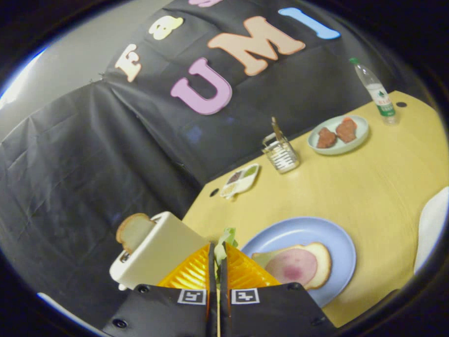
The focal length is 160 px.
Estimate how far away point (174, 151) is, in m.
0.986
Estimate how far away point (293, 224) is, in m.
0.255
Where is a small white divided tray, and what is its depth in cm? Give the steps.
Location: (240, 180)
Edges: (219, 194), (259, 170)
Apparent size = √((259 − 219)² + (194 − 170)²) = 47 px
Real size ≈ 17.8 cm
Depth = focal length × real size ÷ apparent size = 160 × 17.8 ÷ 47 = 60.6 cm
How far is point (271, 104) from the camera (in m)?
0.639
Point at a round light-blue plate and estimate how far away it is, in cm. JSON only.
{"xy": [334, 246], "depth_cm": 17.0}
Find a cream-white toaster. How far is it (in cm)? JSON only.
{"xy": [157, 250], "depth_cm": 24.6}
